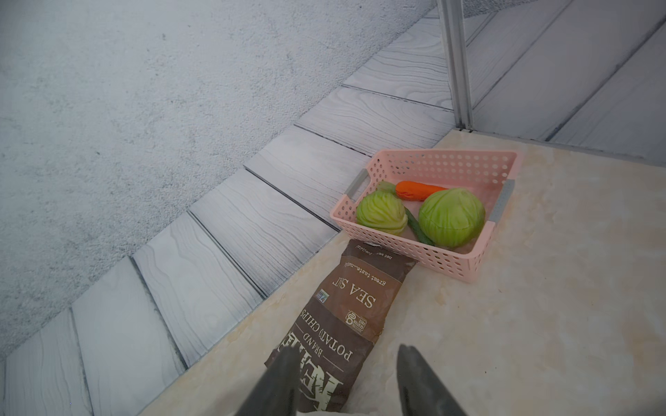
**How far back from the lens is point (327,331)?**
roughly 35.2 cm

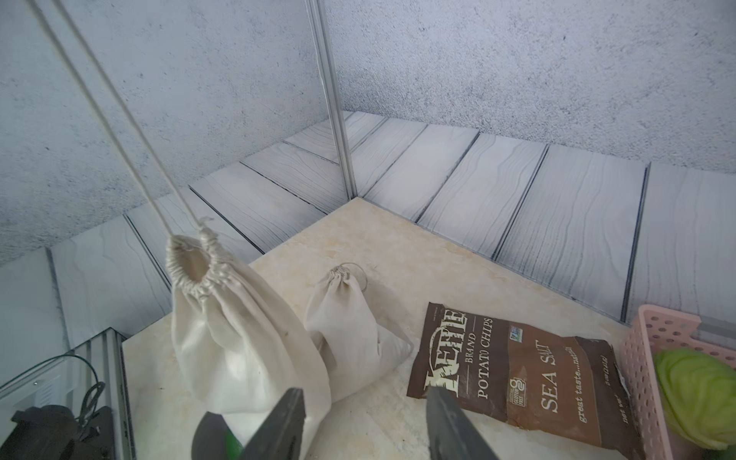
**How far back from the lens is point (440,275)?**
roughly 55.5 cm

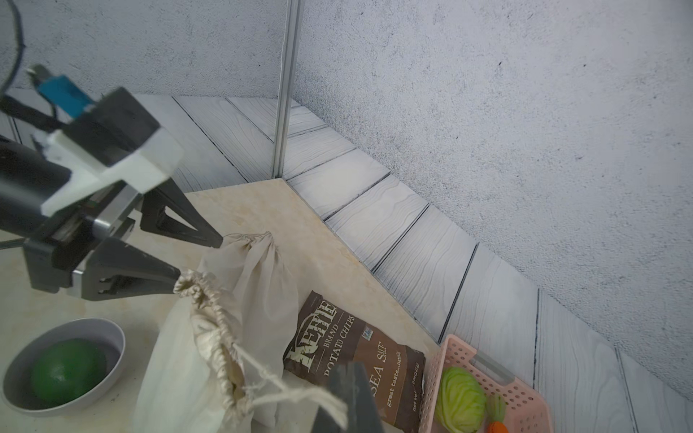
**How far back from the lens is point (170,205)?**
roughly 21.4 cm

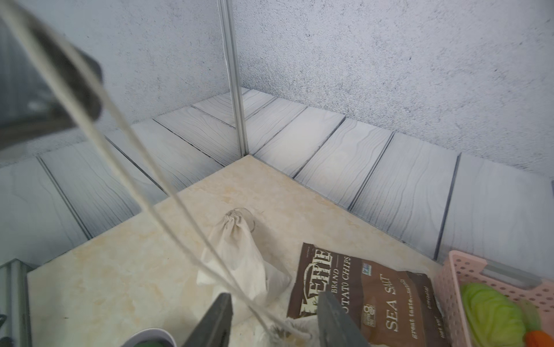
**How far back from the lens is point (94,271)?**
roughly 46.2 cm

